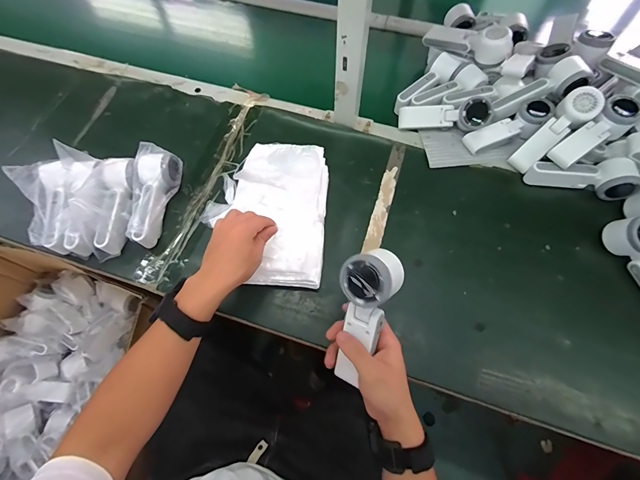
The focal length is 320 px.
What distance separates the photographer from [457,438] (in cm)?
105.8

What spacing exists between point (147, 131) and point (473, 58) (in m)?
0.675

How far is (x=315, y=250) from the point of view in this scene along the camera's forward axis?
0.501m

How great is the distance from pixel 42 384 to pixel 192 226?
0.525 m

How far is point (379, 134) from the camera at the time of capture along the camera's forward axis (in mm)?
620

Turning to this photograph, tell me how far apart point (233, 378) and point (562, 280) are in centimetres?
65.4

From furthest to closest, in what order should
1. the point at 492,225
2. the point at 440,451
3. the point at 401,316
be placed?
1. the point at 440,451
2. the point at 492,225
3. the point at 401,316

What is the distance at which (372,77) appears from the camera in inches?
45.32

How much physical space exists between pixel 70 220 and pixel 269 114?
38.9 cm

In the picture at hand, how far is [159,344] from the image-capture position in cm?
36.7

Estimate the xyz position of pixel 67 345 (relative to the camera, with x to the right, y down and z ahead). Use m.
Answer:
(-0.562, 0.235, 0.709)

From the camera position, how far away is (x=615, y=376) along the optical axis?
0.464 m

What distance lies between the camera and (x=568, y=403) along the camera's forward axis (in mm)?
434

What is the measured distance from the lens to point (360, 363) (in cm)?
35.6

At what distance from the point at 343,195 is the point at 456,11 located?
19.98 inches

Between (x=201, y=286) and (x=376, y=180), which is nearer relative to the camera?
(x=201, y=286)

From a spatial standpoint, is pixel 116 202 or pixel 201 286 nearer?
pixel 201 286

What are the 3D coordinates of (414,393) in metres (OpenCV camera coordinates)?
(0.334, 0.543, 1.129)

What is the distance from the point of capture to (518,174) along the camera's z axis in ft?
1.908

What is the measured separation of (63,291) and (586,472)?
1.406 metres

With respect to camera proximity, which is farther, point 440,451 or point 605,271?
point 440,451

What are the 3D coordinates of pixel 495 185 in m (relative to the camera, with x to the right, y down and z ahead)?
(0.318, -0.100, 0.579)

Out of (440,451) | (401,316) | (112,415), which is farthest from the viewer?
(440,451)
